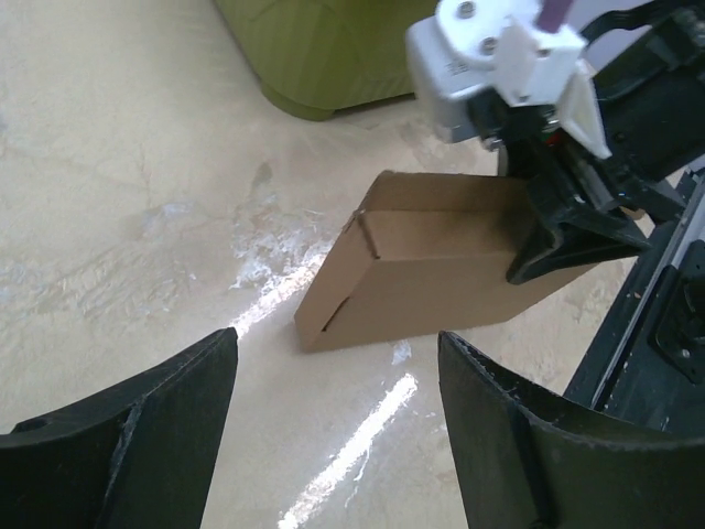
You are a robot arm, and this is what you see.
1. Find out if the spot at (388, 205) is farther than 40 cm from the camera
no
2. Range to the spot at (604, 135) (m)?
About 0.173 m from the camera.
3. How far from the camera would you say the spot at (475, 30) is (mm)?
It's 135 mm away.
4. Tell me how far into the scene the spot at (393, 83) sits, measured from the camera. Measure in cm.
Looks like 39.2 cm.
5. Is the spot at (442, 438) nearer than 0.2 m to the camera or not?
no
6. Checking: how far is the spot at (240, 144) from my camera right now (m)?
The depth is 0.371 m.
